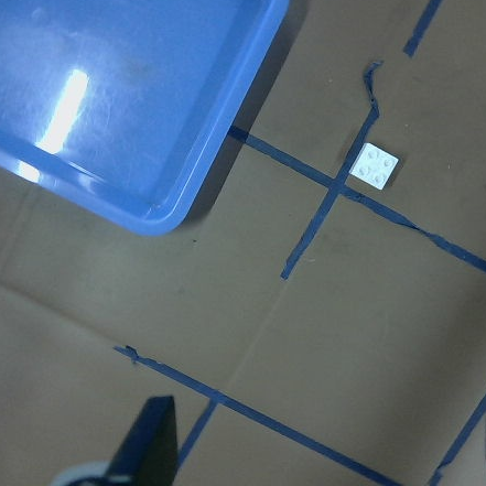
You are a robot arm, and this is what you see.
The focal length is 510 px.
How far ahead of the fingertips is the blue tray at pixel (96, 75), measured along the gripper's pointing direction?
0.322 meters

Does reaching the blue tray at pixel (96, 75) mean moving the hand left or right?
Left

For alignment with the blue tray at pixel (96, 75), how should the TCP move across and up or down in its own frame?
Left: 0.191 meters / up: 0.163 meters

